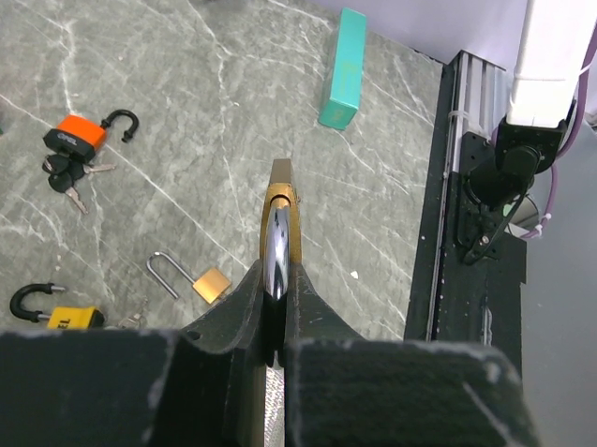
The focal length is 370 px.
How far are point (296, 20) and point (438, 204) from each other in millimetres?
359

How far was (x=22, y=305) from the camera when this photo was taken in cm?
32.4

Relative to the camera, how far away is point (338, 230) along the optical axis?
0.444 metres

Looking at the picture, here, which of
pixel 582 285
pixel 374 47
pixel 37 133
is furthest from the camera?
pixel 374 47

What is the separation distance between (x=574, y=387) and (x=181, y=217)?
1.677 ft

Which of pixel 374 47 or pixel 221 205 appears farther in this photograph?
pixel 374 47

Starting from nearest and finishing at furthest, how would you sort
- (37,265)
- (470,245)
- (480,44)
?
(37,265) → (470,245) → (480,44)

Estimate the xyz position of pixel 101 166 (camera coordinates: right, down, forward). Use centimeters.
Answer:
(-21.3, -6.2, 39.4)

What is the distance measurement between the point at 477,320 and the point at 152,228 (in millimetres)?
393

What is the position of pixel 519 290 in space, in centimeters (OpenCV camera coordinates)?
(29.0, 8.9, 47.8)

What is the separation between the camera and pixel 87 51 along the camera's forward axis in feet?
1.470

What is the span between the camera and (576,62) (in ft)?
1.137

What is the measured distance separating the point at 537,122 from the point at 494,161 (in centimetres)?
7.8

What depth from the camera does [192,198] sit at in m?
0.410

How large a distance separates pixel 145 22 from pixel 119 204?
0.274 metres

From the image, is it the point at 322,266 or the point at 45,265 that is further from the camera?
the point at 322,266

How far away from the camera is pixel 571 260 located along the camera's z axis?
52.6cm

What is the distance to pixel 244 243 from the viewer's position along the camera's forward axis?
405mm

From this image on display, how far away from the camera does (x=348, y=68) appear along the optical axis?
19.29 inches

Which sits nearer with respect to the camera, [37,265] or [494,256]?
[37,265]

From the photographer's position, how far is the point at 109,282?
352 millimetres

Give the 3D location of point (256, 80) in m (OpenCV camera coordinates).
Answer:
(-0.058, -0.196, 0.502)

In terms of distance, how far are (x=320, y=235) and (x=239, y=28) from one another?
1.095 ft
